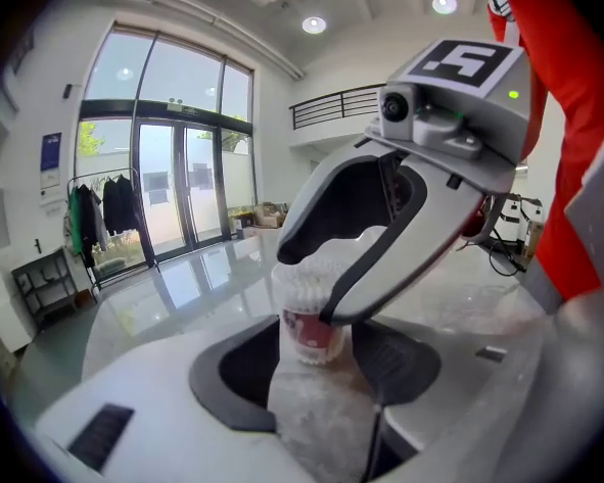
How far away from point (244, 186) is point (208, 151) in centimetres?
102.4

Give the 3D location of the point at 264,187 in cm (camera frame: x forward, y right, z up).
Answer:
(333.8, -85.9, 123.0)

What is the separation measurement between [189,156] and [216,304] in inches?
116.74

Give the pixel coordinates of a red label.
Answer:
(306,335)

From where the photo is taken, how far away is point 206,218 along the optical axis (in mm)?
2608

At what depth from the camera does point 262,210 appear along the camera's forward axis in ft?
10.059

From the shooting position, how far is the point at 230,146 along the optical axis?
2.689 meters

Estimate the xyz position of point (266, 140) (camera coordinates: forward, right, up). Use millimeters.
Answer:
(3117, -826, 2318)

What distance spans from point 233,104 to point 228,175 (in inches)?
61.87

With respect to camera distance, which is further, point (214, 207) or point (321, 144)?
point (321, 144)

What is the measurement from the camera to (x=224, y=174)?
272.1 centimetres

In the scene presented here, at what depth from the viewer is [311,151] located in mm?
4659

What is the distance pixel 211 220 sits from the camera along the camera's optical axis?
8.818ft

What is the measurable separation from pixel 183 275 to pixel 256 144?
3.495 m

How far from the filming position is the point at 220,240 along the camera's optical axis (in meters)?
2.881

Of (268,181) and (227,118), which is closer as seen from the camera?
(227,118)

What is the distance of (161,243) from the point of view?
199.1cm
